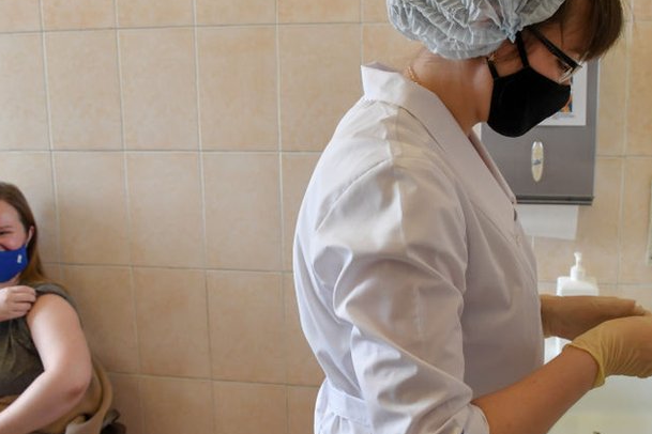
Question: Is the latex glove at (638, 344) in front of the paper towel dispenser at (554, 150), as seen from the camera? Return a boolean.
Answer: true

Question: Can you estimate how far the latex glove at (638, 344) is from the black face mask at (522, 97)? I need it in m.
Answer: 0.42 metres

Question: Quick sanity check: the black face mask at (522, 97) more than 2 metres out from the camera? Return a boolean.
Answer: false

